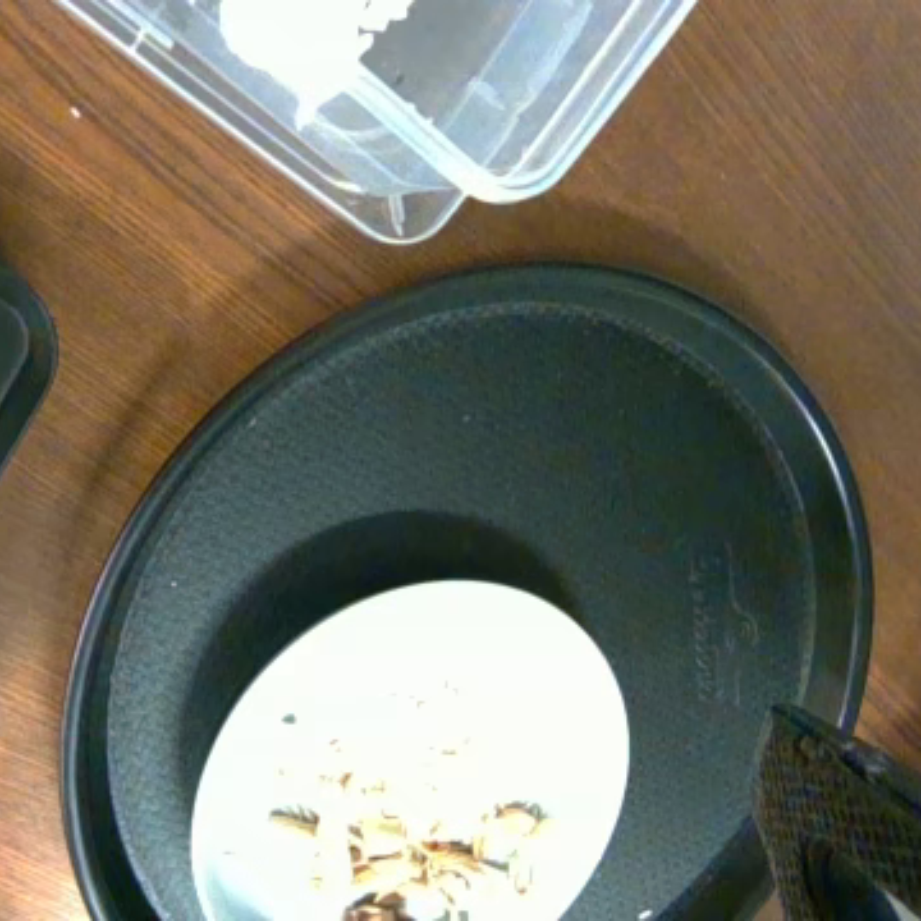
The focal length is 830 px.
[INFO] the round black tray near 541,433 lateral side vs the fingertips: right
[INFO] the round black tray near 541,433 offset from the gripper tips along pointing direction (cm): 23.9
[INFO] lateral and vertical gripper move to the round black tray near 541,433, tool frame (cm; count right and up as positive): 7.5, -6.6
